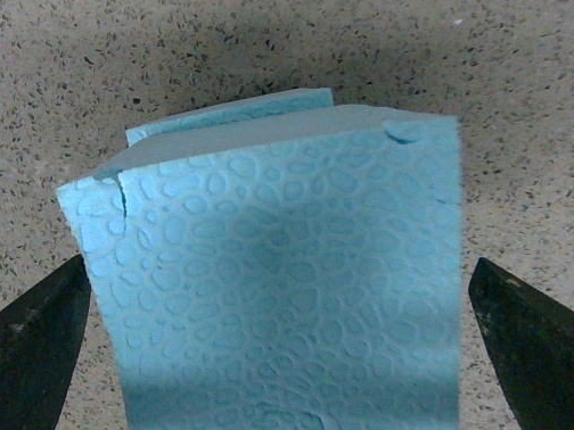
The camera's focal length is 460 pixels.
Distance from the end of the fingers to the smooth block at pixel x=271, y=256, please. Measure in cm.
3.3

